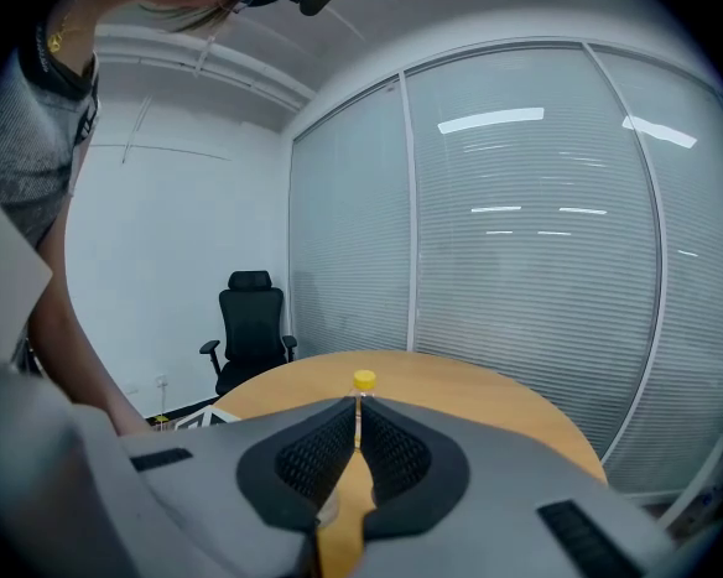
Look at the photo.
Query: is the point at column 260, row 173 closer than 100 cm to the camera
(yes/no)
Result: no
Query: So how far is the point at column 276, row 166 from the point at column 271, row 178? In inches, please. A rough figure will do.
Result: around 6 in
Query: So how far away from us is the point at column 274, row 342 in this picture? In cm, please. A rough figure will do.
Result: around 137 cm
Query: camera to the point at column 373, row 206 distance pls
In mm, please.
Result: around 968 mm
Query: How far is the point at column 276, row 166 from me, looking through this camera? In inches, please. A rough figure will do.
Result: around 60 in
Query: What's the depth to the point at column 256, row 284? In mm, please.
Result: around 1373 mm
